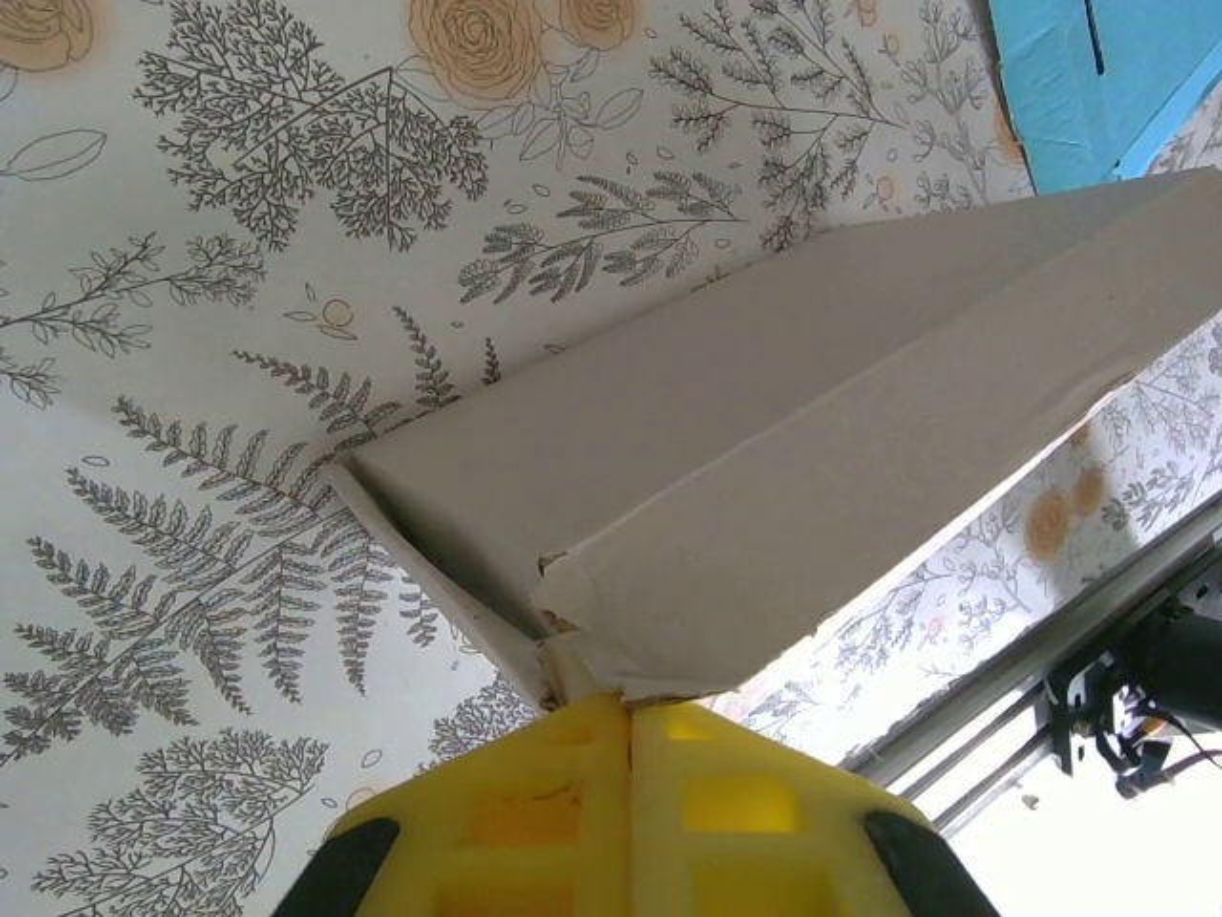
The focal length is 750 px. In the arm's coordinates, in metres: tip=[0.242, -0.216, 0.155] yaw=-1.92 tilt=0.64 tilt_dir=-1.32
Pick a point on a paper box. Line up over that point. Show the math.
Paper box: at (642, 514)
Spot straight below the gripper: (540, 664)
Offset right in the image: about 0.015 m
Offset up in the image: about 0.024 m
Image right, in the arm's axes = (cos(yaw), sin(yaw)) = (cos(-1.92), sin(-1.92)) = (-0.342, -0.940)
Image up, in the arm's axes = (-sin(yaw), cos(yaw)) = (0.940, -0.342)
Move = offset right * image right + offset up * image up = 0.015 * (-0.342, -0.940) + 0.024 * (0.940, -0.342) = (0.017, -0.022) m
New position = tip + move = (0.242, -0.216) + (0.017, -0.022) = (0.259, -0.238) m
Length of the move = sqrt(0.017^2 + (-0.022)^2) = 0.028 m
Lined up before the move (within 0.02 m)? 0.028 >= 0.02, so no
